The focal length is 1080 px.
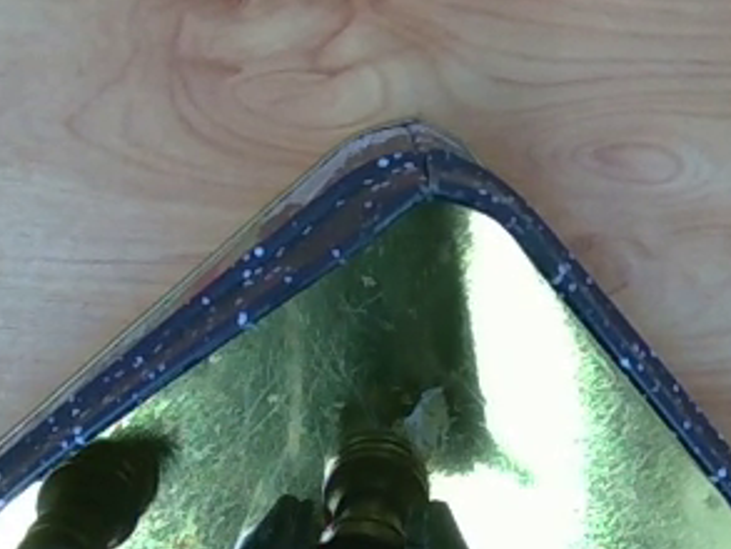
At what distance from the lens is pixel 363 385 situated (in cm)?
16.5

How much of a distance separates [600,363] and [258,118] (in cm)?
6.3

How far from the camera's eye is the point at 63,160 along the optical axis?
0.535 feet

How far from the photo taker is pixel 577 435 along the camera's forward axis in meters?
0.17

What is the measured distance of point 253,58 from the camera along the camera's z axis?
0.16 meters

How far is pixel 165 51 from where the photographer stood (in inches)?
6.28

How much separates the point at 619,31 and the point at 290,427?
7.7 centimetres

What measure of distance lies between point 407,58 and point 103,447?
7.6 centimetres

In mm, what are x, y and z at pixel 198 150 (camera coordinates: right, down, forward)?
(-25, -18, 163)

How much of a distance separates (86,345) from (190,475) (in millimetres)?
26

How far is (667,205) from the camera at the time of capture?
0.539 ft

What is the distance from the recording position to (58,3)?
0.518ft

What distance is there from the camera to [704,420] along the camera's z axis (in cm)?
17.0

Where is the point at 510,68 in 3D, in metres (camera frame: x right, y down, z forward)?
(0.021, -0.030, 0.160)

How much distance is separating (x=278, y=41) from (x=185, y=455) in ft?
0.21

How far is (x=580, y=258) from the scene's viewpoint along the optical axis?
16.6 centimetres

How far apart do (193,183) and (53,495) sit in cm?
5.1

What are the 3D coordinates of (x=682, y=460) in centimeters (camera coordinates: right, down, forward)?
(5.1, 3.0, 16.9)
